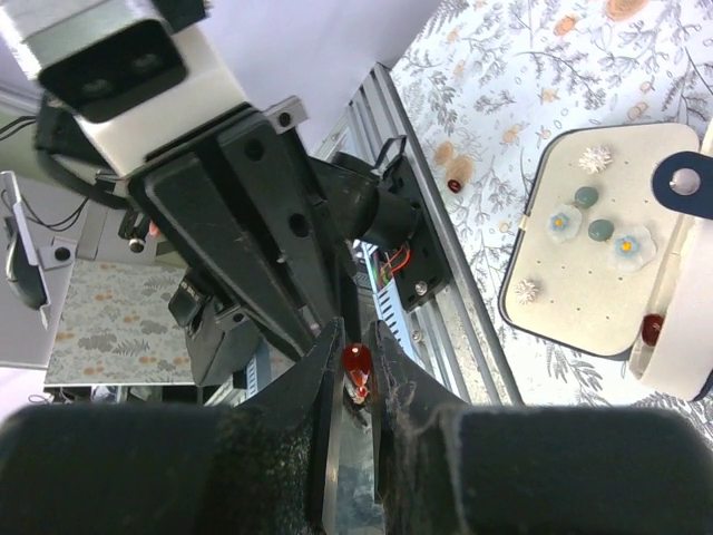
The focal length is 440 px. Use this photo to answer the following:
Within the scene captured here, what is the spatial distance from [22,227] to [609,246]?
2.078 feet

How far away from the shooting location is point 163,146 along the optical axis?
16.4cm

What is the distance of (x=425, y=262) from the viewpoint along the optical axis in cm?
46.4

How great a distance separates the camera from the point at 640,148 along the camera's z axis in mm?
283

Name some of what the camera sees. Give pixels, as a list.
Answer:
- glossy red teardrop bead (357,360)

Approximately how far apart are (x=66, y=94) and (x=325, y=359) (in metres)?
0.122

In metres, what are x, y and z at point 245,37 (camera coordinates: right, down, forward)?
(-0.159, -0.326, 0.600)

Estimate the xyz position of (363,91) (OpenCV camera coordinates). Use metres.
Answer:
(0.005, -0.283, 0.682)

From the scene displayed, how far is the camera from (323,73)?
0.665m

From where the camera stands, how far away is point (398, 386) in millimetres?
87

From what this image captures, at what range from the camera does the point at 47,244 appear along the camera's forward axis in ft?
2.295

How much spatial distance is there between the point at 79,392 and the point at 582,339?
2445mm

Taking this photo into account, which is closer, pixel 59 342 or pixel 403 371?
pixel 403 371

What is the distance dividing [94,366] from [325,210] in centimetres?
212.4

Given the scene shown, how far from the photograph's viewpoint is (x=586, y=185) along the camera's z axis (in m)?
0.308

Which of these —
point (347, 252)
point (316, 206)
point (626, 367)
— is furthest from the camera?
point (626, 367)

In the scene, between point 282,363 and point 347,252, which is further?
point 282,363

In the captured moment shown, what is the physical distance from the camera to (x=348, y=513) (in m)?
0.481
